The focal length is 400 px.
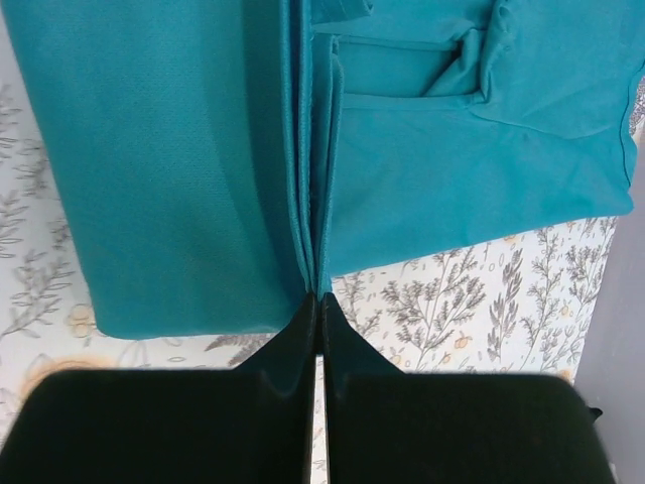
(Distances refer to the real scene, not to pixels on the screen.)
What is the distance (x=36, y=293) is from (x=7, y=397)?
0.06 meters

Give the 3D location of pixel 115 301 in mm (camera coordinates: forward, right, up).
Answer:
(149, -79, -21)

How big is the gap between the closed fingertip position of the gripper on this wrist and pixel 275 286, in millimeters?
25

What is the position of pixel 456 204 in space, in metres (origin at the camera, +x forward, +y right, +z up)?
(0.277, 0.093, 0.030)

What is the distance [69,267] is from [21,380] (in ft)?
0.21

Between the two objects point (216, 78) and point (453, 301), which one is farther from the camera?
point (453, 301)

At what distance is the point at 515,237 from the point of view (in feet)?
1.07

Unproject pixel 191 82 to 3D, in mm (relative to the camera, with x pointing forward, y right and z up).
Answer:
(136, -45, 57)

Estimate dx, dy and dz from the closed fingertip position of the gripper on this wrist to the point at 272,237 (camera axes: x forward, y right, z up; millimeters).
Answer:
(10, -19, 23)

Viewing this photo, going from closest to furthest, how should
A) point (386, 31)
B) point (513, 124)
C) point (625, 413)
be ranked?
point (386, 31) < point (513, 124) < point (625, 413)

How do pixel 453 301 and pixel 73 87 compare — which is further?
pixel 453 301

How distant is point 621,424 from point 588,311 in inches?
5.57

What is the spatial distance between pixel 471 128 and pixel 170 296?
0.692 ft

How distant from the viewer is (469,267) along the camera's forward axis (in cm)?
31.4

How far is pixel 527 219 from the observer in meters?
0.32

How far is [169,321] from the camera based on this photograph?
15.9 cm

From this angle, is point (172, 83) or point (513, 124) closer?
point (172, 83)

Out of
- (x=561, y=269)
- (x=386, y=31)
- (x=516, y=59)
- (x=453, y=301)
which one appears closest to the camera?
(x=386, y=31)

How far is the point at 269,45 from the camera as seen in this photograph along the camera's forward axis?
0.14 meters

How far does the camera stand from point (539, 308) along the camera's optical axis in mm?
372

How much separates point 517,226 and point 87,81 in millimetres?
300

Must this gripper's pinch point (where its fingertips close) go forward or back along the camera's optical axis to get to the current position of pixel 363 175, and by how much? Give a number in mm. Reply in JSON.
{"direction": "forward", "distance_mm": 90}

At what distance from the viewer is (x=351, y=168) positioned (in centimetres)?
23.5

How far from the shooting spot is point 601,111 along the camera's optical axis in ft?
1.02

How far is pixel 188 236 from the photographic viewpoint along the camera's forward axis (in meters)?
0.15

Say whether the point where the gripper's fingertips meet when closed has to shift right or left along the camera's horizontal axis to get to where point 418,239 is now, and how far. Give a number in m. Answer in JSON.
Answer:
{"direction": "right", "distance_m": 0.067}

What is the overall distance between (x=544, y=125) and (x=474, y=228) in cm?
9.0
